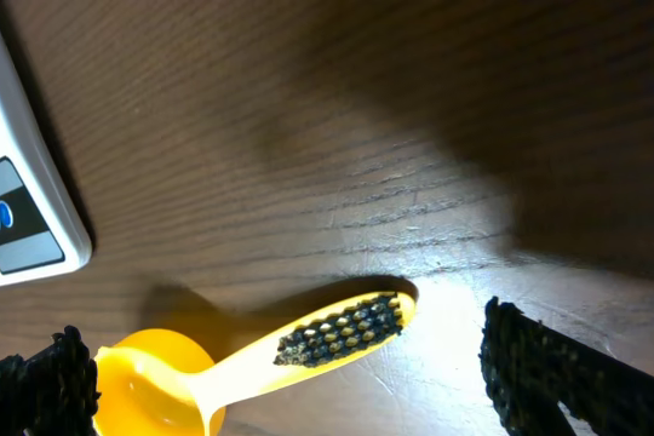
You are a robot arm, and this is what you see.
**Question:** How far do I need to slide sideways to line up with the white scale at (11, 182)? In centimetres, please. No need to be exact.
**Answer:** 12 centimetres to the left

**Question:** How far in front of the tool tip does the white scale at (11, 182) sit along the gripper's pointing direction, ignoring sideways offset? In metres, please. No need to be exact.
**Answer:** 0.10 metres

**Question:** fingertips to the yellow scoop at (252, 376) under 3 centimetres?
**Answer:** No

